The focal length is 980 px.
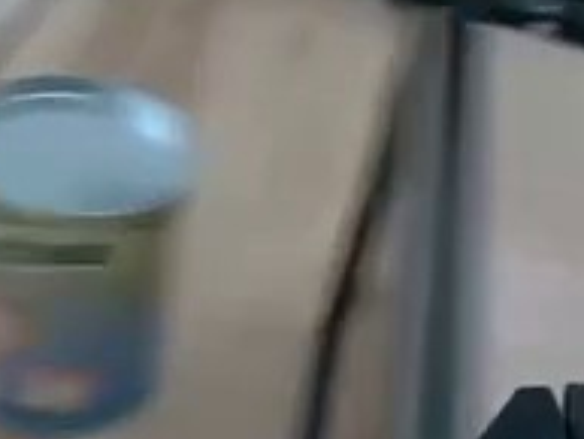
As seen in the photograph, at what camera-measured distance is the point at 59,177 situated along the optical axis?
290 millimetres

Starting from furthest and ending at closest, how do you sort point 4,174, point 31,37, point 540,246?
point 31,37 → point 4,174 → point 540,246

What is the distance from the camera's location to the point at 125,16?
0.54 metres

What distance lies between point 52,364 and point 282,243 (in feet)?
0.46

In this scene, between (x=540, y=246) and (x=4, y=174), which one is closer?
(x=540, y=246)

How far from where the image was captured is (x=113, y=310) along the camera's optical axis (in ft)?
1.01

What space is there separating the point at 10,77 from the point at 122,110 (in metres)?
0.19

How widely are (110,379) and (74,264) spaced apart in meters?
0.05

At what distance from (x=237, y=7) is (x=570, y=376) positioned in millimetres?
423

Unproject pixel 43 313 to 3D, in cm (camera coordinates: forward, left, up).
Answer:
(30.1, 7.1, -2.8)

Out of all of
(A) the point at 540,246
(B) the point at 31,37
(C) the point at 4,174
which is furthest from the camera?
(B) the point at 31,37

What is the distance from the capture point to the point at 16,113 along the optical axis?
0.986 feet

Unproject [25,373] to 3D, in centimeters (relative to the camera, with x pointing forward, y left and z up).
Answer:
(31.9, 8.1, -4.9)

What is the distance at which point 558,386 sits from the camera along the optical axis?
188 mm

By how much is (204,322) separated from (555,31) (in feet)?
1.16

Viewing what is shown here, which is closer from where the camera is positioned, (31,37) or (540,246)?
(540,246)

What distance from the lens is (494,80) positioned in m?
0.28

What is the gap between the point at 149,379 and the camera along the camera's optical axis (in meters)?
0.34

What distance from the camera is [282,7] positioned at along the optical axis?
58.7 centimetres

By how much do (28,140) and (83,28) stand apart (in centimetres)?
24.3

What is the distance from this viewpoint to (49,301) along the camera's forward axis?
0.978 feet

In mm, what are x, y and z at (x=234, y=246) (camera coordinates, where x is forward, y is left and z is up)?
(423, 22, -12)
